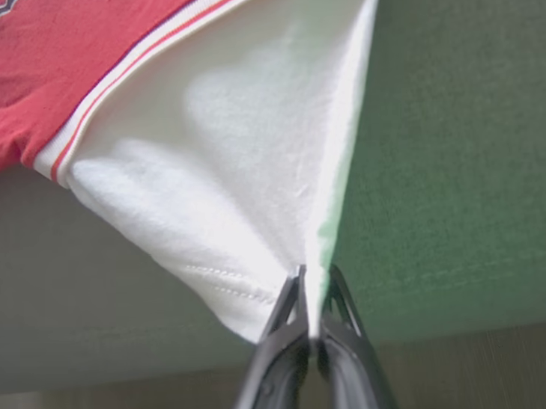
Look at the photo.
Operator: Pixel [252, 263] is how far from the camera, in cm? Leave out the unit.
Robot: 12.6
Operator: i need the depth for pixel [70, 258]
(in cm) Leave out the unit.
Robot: 20.8
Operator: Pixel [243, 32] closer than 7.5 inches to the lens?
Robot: yes
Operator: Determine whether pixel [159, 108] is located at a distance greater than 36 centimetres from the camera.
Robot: no
